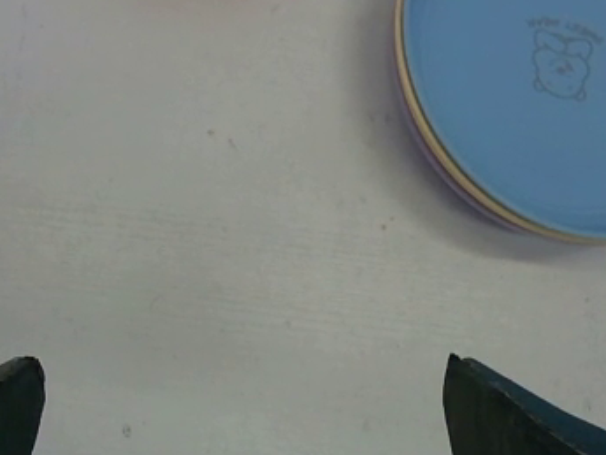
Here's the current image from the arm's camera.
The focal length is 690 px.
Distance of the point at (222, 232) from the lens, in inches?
The point at (222, 232) lies at roughly 13.6 in from the camera.
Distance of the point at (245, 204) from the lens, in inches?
The point at (245, 204) lies at roughly 13.8 in from the camera.
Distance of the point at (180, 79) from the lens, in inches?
The point at (180, 79) lies at roughly 14.1 in from the camera.
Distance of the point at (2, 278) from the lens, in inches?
The point at (2, 278) lies at roughly 12.6 in from the camera.
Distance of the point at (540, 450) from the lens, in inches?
The point at (540, 450) lies at roughly 3.7 in from the camera.
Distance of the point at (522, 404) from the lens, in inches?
The point at (522, 404) lies at roughly 4.3 in from the camera.
